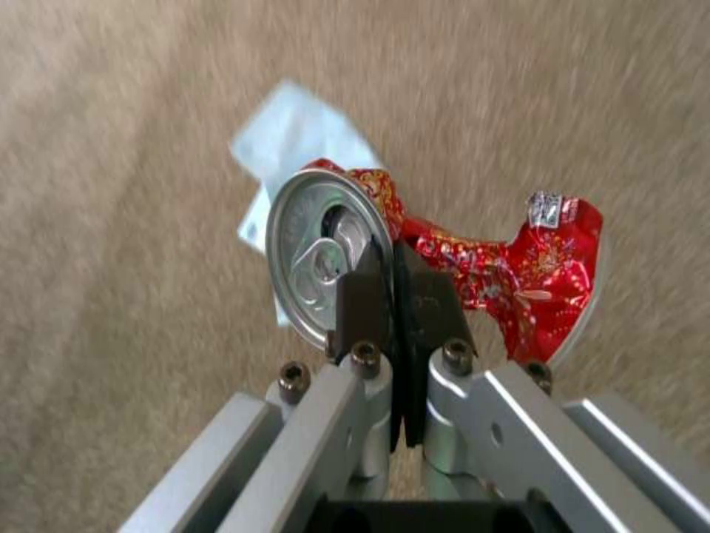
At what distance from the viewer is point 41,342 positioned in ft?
0.663

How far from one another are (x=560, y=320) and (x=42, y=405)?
25.4cm

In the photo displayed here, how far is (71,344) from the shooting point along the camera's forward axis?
20.3 centimetres

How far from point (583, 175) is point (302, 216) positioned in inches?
6.13

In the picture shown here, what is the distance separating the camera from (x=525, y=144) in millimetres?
205

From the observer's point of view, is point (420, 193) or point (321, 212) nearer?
point (321, 212)

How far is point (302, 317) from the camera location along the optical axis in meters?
0.157

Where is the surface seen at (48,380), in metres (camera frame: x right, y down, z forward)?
(-0.169, 0.048, 0.195)

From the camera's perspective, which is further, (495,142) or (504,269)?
(495,142)

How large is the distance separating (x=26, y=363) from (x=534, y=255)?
0.863ft

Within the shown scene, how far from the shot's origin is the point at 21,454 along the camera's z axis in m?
0.188

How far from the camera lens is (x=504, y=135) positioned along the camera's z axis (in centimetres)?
20.9

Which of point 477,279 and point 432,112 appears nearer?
point 477,279

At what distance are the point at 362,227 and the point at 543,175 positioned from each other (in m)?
0.116

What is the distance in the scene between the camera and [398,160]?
220 millimetres

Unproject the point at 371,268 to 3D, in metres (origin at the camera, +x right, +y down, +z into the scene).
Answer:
(0.005, 0.001, 0.126)

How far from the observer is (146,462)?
7.11 inches

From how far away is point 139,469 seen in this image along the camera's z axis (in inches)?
7.06

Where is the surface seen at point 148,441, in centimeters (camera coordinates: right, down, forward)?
(-10.7, 6.9, 18.4)

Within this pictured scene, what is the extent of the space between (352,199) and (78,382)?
0.173 m

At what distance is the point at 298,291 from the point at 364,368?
7.5 centimetres
